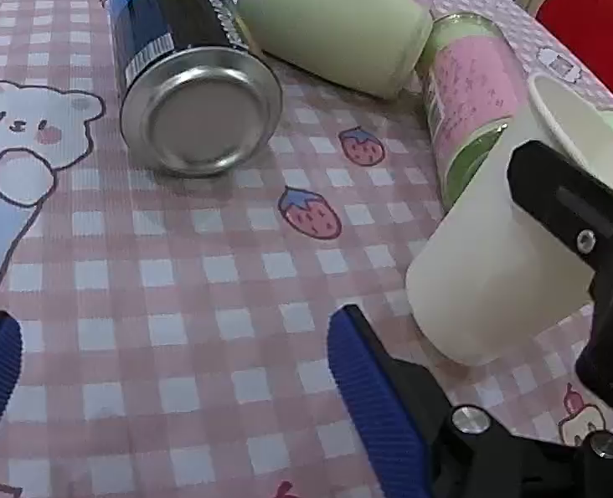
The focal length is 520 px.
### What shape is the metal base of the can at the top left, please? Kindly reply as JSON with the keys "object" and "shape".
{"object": "metal base of the can", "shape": "round"}

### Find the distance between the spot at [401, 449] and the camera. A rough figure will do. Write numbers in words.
nine centimetres

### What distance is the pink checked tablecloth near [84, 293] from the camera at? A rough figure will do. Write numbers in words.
seventeen centimetres

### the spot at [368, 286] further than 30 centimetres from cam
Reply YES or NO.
NO

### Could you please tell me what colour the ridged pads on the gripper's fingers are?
The ridged pads on the gripper's fingers are blue.

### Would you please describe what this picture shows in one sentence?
A gripper with black and blue fingers reaches over a checked cloth with cartoon prints, where cans lie on their sides near a tilted white cup and a pale green cylindrical object.

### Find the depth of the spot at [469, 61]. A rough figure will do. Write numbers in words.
twenty-six centimetres

